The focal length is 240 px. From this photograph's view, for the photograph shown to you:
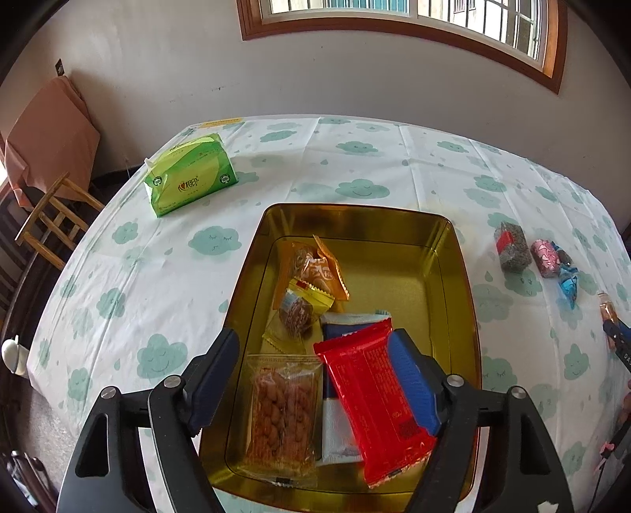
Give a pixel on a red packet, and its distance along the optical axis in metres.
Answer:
(374,398), 0.140 metres

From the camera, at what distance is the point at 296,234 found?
249 millimetres

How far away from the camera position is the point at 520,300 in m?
0.196

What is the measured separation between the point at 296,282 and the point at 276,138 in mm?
335

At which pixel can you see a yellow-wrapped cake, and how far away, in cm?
(297, 316), 17.9 cm

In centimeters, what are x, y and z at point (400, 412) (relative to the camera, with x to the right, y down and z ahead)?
(5.8, 9.6, 13.4)

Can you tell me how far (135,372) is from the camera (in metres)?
0.181

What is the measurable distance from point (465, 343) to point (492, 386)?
0.068m

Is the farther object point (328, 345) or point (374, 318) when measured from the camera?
point (374, 318)

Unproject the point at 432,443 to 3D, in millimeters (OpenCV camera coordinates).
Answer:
(80, 119, 118)

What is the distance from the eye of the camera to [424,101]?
82.4 centimetres

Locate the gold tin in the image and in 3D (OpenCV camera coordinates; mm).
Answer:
(458, 252), at (120, -13, 178)

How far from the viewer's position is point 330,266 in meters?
0.199

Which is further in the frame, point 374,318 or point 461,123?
point 461,123

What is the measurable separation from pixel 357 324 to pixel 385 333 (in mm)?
24

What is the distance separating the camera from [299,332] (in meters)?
0.183

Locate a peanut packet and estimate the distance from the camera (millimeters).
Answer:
[282, 410], 147 millimeters

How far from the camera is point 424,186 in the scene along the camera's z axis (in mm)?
305

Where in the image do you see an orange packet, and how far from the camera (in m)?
(312, 268), 0.197 m

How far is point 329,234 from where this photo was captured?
24.8cm

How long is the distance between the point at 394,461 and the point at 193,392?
0.436ft

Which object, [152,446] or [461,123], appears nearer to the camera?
[152,446]
